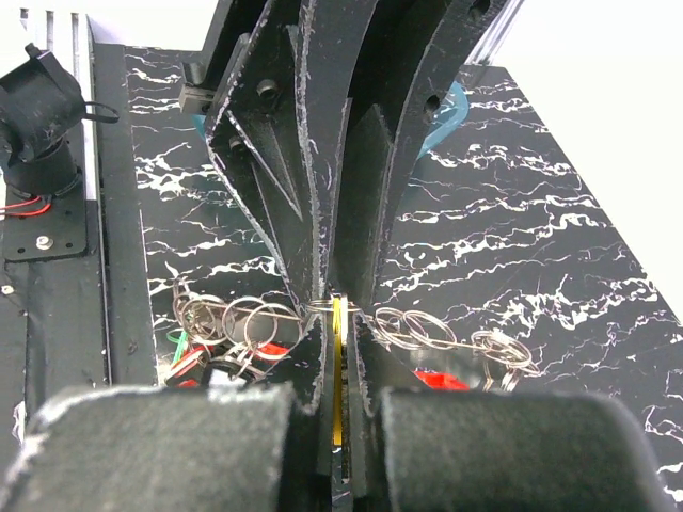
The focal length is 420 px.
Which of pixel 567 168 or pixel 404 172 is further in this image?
pixel 567 168

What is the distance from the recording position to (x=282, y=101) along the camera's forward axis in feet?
0.47

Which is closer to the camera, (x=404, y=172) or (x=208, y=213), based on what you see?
(x=404, y=172)

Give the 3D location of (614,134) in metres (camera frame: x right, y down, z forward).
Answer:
(0.434, -0.203, 0.669)

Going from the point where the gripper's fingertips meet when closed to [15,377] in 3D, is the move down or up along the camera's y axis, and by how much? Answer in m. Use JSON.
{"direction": "down", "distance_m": 0.080}

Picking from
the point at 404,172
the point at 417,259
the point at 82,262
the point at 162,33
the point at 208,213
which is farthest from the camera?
the point at 162,33

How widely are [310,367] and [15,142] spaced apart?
0.39 metres

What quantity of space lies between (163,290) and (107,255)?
7.3 centimetres

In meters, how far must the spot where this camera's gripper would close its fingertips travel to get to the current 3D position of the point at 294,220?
0.04

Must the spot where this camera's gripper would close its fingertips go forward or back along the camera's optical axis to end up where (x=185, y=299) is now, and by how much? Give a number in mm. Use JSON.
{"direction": "forward", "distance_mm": 283}

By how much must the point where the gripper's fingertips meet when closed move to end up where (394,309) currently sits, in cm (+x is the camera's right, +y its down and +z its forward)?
(5.9, 3.8, 34.2)

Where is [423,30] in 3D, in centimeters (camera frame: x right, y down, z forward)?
(2.4, -7.0, 12.7)

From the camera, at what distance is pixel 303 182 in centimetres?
14.2

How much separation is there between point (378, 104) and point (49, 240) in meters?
0.41

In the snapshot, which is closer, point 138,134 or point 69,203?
point 69,203

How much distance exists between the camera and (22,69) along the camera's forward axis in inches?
13.14

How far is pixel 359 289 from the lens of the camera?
0.15 metres

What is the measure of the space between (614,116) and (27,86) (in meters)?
0.77

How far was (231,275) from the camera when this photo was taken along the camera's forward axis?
0.46 m

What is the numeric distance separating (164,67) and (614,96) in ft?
2.27

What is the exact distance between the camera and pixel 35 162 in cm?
39.0

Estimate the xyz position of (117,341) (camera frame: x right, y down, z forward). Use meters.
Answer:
(-0.219, 0.078, 0.399)

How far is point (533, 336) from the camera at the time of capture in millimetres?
526

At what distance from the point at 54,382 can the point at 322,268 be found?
34.4 cm

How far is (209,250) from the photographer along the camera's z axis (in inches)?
18.40

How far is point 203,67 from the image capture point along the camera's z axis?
147 millimetres

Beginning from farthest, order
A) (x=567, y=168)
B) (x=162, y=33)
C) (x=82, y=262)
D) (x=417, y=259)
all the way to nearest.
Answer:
(x=567, y=168) > (x=162, y=33) > (x=417, y=259) > (x=82, y=262)
